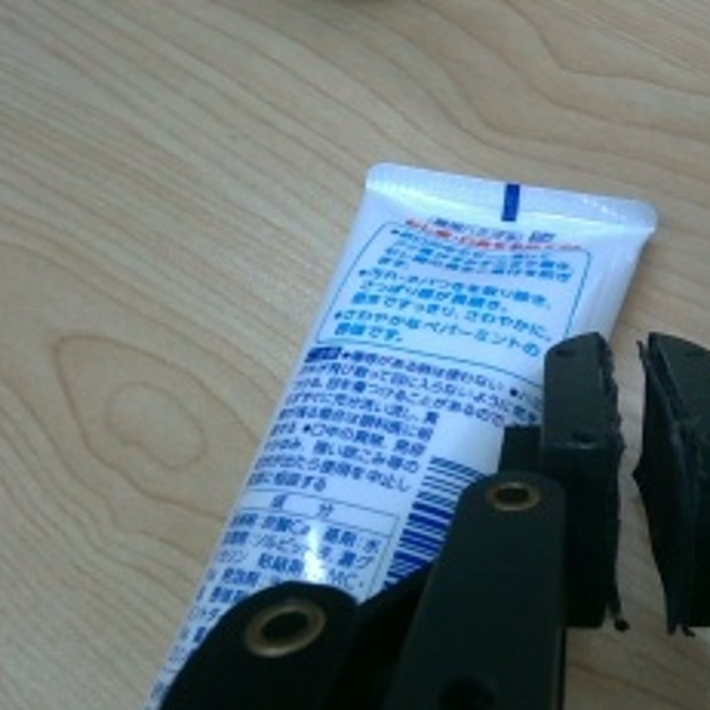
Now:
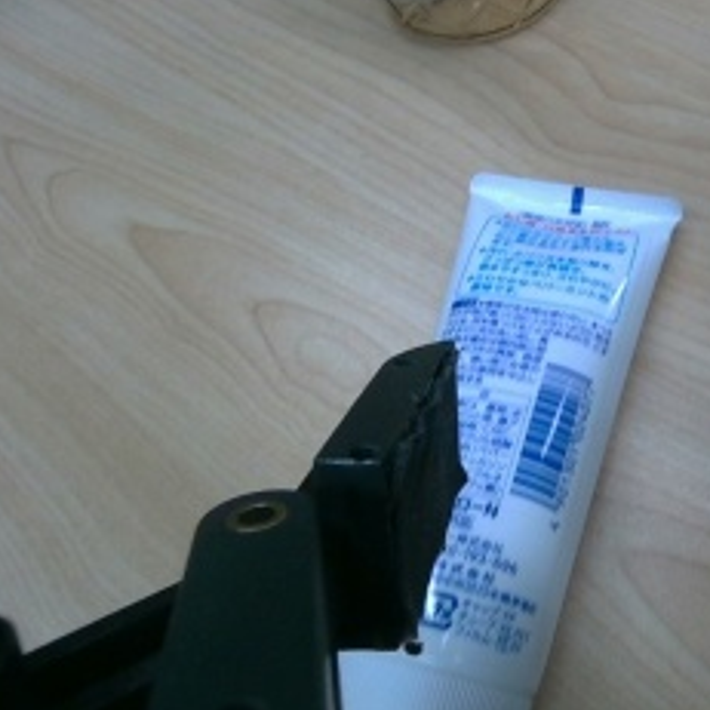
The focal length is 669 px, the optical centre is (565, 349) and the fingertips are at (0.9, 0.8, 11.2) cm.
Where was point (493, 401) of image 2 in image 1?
[337, 522]
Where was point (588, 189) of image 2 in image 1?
[527, 187]
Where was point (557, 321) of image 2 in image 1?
[457, 386]
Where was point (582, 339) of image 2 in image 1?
[492, 416]
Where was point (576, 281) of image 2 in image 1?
[492, 322]
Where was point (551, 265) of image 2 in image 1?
[459, 298]
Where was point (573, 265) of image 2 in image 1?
[490, 298]
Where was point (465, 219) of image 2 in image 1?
[352, 227]
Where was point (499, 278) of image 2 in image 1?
[379, 316]
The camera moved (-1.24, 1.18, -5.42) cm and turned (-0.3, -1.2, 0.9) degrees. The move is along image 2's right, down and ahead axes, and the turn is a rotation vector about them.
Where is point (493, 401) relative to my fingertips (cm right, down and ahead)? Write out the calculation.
In image 1: (337, 522)
Lens distortion: small
Corrected for the turn = (337, 522) rotated by (0.3, 1.2, -0.9) degrees = (356, 521)
Shift in x = 356 - 493 = -137 px
Pixels from centre = 356 - 565 = -209 px
Depth = (focal length * move right - pixels from centre * move ahead) / shift = (669 * (-1.24) - (-209) * (-5.42)) / (-137) = (-829.56 - 1132.78) / (-137) = -1962.34 / (-137) = 14.3 cm
Right of the camera = (x - centre x) * depth / focal length = (493 - 565) * 14.3 / 669 = -1.5 cm
Down from the camera = (y - centre y) * depth / focal length = (401 - 349) * 14.3 / 669 = 1.1 cm
Offset = (right, down, depth) - fingertips = (-1.5, 1.1, 14.3) - (0.9, 0.8, 11.2) = (-2.4, 0.3, 3.1) cm
Is that point where the fingertips would close? no
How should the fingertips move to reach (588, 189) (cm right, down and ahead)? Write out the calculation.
In image 1: (527, 187)
Lens distortion: small
Corrected for the turn = (527, 187) rotated by (0.3, 1.2, -0.9) degrees = (538, 184)
Shift in x = 538 - 588 = -50 px
Pixels from centre = 538 - 565 = -27 px
Depth = (focal length * move right - pixels from centre * move ahead) / shift = (669 * (-1.24) - (-27) * (-5.42)) / (-50) = (-829.56 - 146.34) / (-50) = -975.9 / (-50) = 19.5 cm
Right of the camera = (x - centre x) * depth / focal length = (588 - 565) * 19.5 / 669 = 0.7 cm
Down from the camera = (y - centre y) * depth / focal length = (189 - 349) * 19.5 / 669 = -4.7 cm
Offset = (right, down, depth) - fingertips = (0.7, -4.7, 19.5) - (0.9, 0.8, 11.2) = (-0.2, -5.5, 8.3) cm
Is that point where the fingertips would close? no
